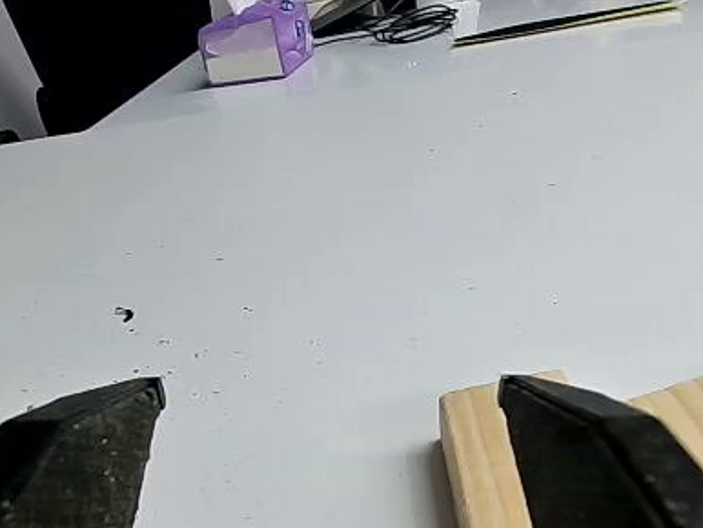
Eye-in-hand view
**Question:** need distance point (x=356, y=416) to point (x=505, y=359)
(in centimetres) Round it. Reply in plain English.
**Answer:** The distance of point (x=356, y=416) from point (x=505, y=359) is about 6 centimetres.

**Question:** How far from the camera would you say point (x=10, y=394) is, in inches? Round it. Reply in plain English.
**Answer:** The camera is separated from point (x=10, y=394) by 8 inches.

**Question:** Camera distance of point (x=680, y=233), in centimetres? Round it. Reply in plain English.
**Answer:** Point (x=680, y=233) is at a depth of 26 centimetres.

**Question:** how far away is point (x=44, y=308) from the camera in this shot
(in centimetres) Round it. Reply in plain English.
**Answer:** Point (x=44, y=308) appears at a camera distance of 28 centimetres.

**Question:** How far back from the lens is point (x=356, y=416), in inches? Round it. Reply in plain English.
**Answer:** Seen from the camera, point (x=356, y=416) lies at a depth of 7 inches.

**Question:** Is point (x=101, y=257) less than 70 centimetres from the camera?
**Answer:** yep

